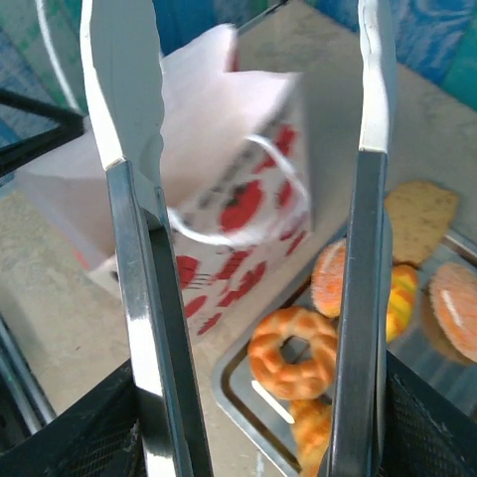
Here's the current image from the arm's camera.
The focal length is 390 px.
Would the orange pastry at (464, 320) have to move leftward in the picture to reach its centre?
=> Yes
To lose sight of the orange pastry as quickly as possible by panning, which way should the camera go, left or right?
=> Left
